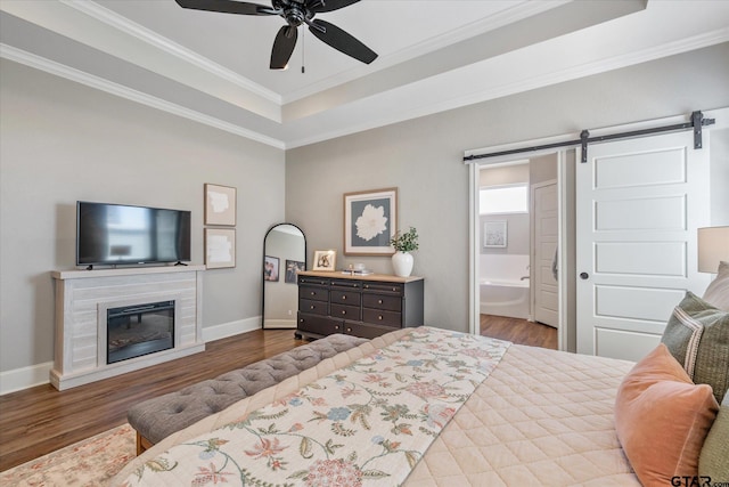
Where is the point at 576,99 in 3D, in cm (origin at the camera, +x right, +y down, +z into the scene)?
(194, -131, 288)

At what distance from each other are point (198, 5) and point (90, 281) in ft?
8.15

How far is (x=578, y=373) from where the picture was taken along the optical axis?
149 cm

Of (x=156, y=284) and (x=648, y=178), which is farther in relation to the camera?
(x=156, y=284)

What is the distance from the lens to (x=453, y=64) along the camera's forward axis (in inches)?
112

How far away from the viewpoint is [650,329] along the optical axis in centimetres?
255

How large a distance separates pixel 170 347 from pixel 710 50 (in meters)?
5.47

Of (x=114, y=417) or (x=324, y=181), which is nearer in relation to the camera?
(x=114, y=417)

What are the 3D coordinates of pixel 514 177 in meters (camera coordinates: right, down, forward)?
(2.88, -1.27, 6.05)

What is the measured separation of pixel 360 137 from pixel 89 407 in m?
3.86

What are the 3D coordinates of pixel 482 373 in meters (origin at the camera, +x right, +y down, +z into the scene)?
(0.55, 0.61, 1.48)

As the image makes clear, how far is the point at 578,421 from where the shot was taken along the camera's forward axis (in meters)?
1.09

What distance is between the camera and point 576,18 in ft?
7.61

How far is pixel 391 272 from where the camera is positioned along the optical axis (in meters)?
4.03

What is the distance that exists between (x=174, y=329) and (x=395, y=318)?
7.88 ft

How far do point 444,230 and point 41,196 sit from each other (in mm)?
3889

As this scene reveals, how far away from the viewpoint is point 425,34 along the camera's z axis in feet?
9.32

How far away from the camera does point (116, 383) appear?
2.80 meters

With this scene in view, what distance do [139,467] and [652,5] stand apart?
3.51m

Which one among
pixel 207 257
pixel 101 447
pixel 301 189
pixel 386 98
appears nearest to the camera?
pixel 101 447

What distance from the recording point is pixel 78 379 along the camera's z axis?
8.93 feet

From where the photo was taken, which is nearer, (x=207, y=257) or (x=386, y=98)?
(x=386, y=98)

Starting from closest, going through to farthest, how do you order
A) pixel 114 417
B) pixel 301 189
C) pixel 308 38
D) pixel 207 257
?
pixel 114 417, pixel 308 38, pixel 207 257, pixel 301 189
